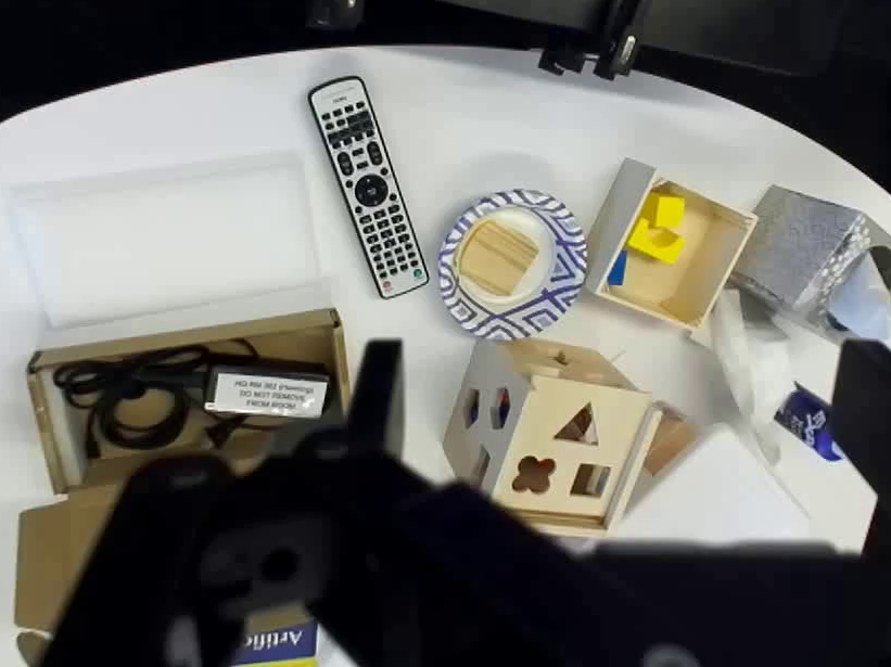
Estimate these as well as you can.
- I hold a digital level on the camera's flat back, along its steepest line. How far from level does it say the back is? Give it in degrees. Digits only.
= 27
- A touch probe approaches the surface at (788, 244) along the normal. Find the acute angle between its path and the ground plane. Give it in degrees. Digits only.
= 2
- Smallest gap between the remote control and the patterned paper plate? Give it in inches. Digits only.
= 0.3
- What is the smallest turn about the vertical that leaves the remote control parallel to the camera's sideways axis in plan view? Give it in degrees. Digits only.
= 73
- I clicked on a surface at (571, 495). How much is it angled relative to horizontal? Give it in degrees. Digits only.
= 7
